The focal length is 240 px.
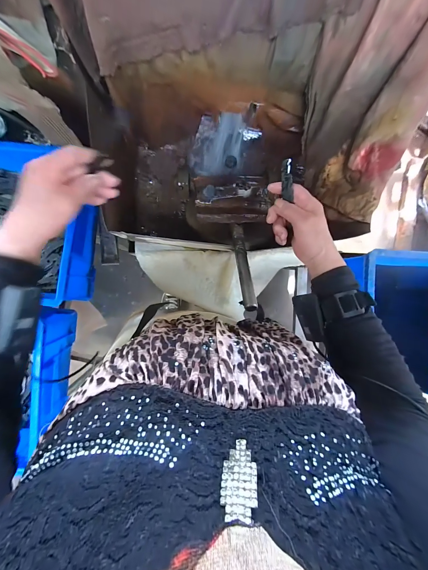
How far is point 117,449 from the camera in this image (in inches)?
6.34

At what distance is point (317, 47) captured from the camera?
1.004 feet

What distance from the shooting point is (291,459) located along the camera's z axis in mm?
165

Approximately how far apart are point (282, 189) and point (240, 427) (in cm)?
33.0

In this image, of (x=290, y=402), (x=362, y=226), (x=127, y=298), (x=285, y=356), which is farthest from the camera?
(x=127, y=298)

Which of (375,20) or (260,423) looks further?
(375,20)

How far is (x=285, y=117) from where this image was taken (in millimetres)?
425

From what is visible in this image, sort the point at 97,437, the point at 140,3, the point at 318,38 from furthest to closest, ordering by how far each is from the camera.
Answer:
the point at 318,38 → the point at 140,3 → the point at 97,437

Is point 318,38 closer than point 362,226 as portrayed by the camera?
Yes

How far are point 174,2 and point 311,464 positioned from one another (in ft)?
1.509

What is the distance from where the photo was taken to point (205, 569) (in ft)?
0.361

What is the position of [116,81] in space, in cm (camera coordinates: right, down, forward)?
(-14.5, -30.3, 35.2)

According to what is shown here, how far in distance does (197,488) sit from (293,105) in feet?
1.671

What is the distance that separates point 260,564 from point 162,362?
0.125m

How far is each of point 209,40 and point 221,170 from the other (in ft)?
0.792

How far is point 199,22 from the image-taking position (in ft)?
0.900

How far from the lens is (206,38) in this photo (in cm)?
28.7

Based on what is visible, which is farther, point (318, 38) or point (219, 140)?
point (219, 140)

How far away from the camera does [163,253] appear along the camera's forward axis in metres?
0.501

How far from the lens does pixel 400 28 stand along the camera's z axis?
29.7 cm

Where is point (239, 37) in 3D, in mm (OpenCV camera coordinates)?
(32, -312, 298)

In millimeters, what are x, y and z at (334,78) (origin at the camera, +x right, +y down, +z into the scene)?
(174, -298, 341)

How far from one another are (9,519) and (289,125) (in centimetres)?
58.4
